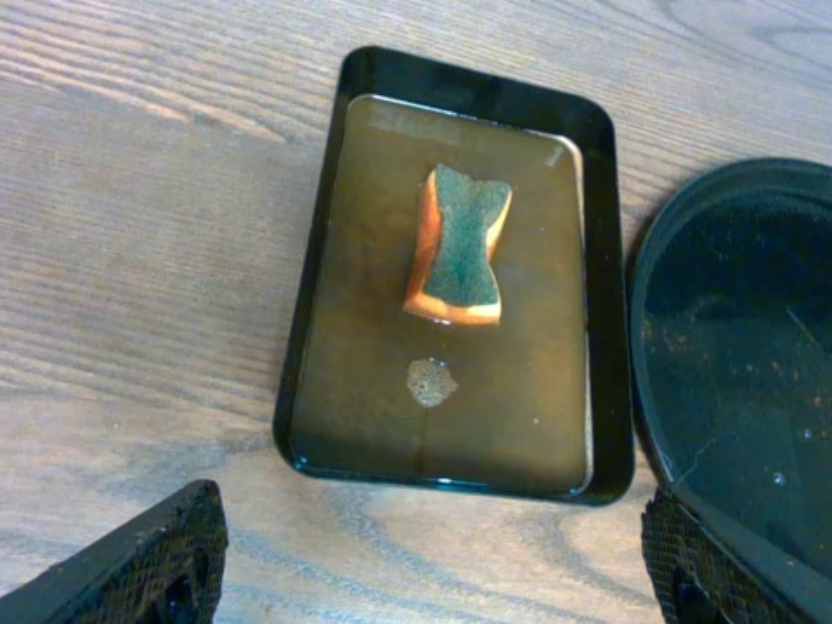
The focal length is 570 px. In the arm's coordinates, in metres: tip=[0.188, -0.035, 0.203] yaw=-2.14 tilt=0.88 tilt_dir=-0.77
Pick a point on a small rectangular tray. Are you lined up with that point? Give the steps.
Small rectangular tray: at (425, 113)
Where the gripper would land, going straight down: (331, 537)
Error right in the picture: about 0.041 m
Error up in the picture: about 0.276 m
Picture right, in the arm's axes = (cos(yaw), sin(yaw)) = (cos(-2.14), sin(-2.14)) = (-0.539, -0.842)
Picture up, in the arm's axes = (-sin(yaw), cos(yaw)) = (0.842, -0.539)
Move = error right * picture right + error up * picture up = 0.041 * (-0.539, -0.842) + 0.276 * (0.842, -0.539) = (0.210, -0.183) m
Target = tip + move = (0.188, -0.035) + (0.210, -0.183) = (0.398, -0.218) m
Length of the move = sqrt(0.210^2 + (-0.183)^2) = 0.279 m
Lined up (within 0.02 m)? 0.279 >= 0.02, so no
